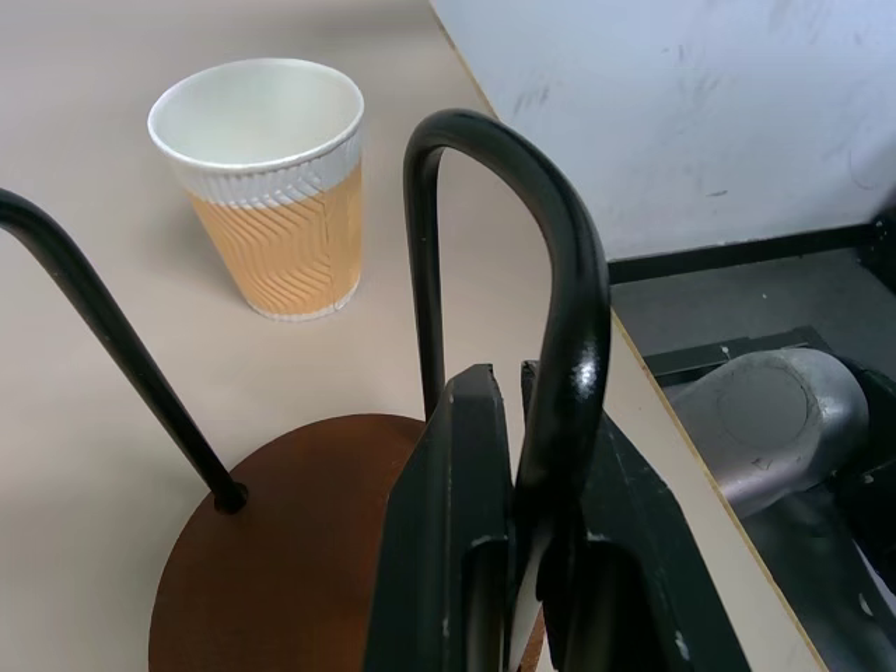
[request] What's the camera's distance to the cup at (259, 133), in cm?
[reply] 21.7
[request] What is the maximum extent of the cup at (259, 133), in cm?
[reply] 10.1
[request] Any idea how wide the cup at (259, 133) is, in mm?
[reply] 63
